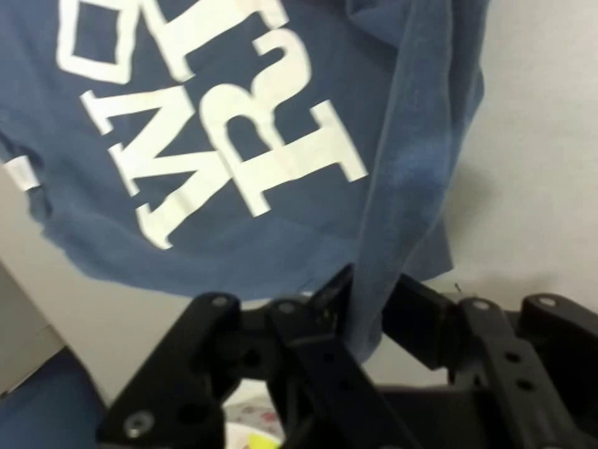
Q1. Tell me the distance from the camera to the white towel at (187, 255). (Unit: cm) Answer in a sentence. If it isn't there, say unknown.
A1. unknown

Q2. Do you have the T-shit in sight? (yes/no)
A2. Yes.

